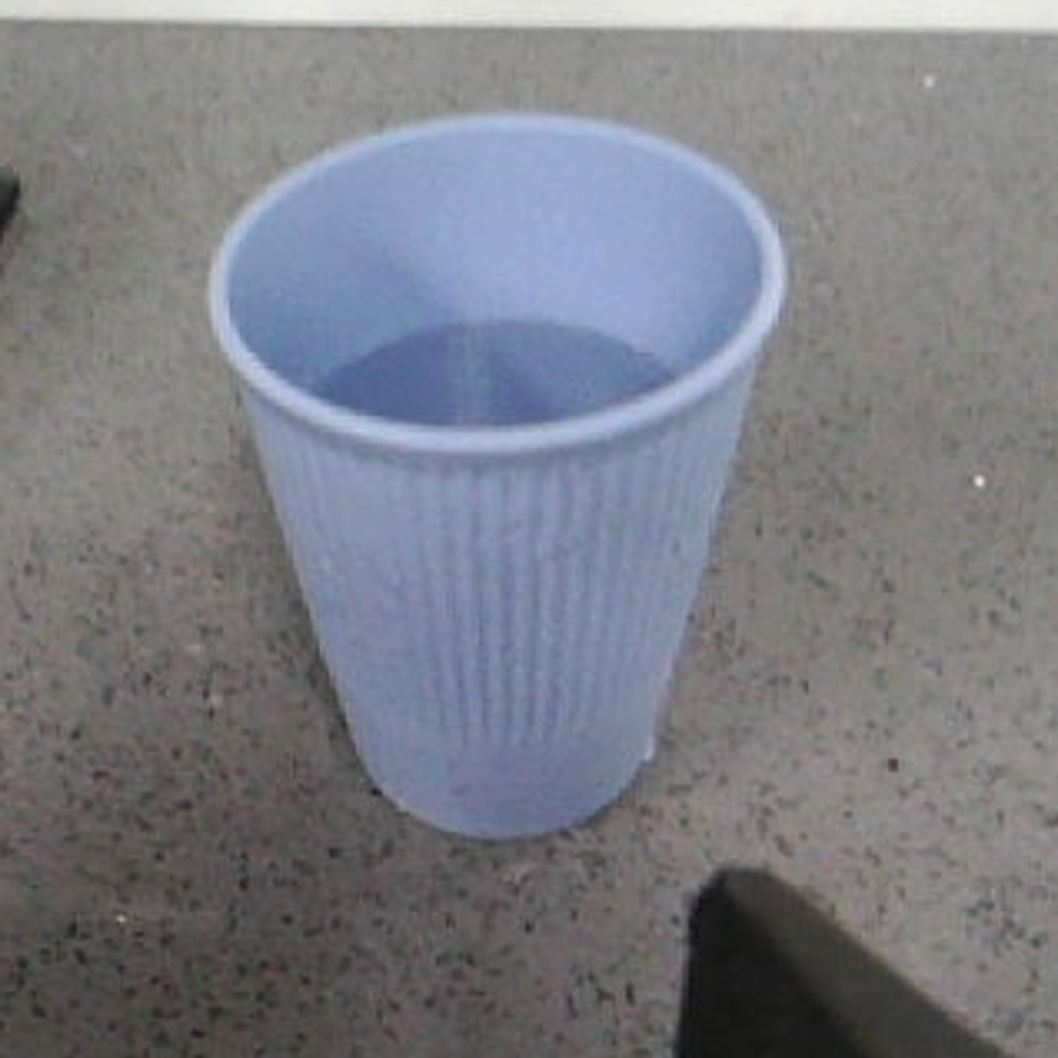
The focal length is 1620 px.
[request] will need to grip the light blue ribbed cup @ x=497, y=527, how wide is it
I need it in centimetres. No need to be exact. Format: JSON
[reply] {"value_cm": 7}
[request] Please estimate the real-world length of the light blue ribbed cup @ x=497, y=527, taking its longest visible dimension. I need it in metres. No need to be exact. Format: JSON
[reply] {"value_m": 0.11}
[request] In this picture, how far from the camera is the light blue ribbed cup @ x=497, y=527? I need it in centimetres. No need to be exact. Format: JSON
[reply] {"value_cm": 22}
